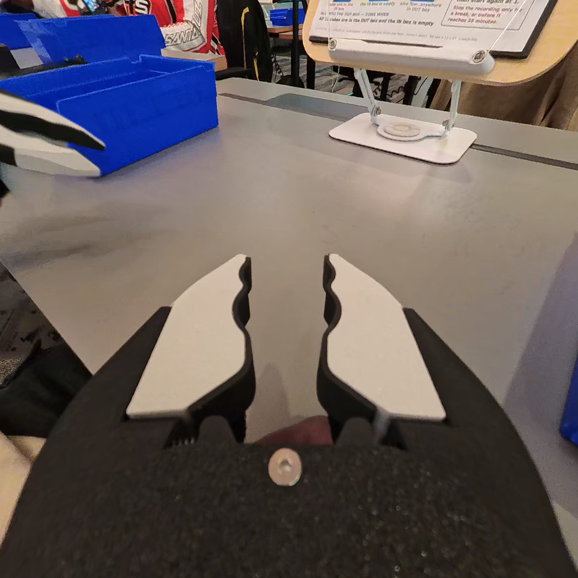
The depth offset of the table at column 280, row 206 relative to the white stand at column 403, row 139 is -11.5 cm.
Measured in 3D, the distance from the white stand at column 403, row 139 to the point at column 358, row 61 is 14.6 cm.
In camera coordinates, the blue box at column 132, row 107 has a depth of 38.9 cm.
